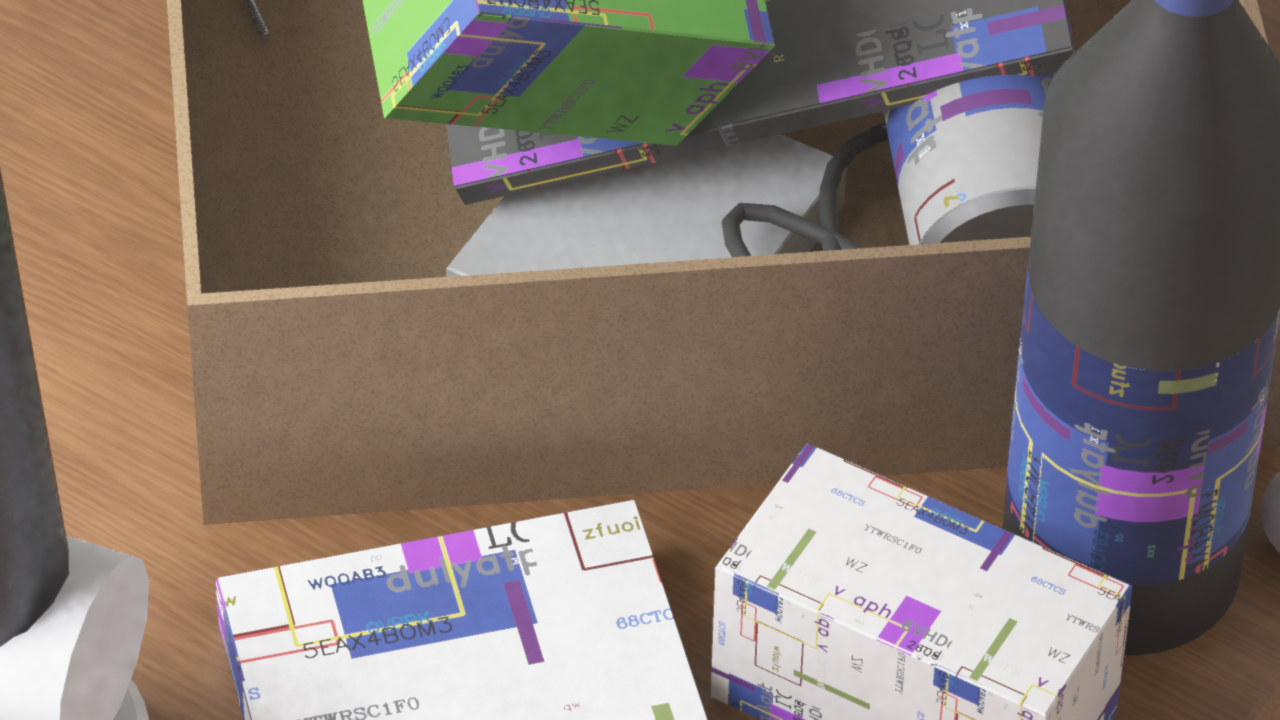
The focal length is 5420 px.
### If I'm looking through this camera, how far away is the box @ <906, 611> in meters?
1.86

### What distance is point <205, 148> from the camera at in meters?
2.10

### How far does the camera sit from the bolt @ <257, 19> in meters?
2.14

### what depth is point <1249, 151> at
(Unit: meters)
1.77

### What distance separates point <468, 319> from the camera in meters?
1.91

